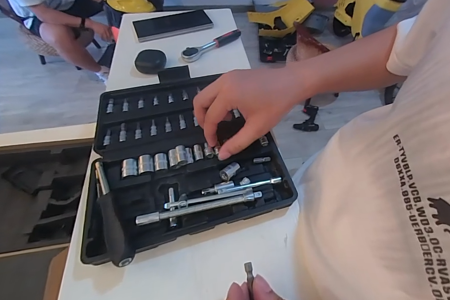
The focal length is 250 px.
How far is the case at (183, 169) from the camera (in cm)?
32.9
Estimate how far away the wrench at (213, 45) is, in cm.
49.9
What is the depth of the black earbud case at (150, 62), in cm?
44.3
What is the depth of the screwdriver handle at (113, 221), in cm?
25.6
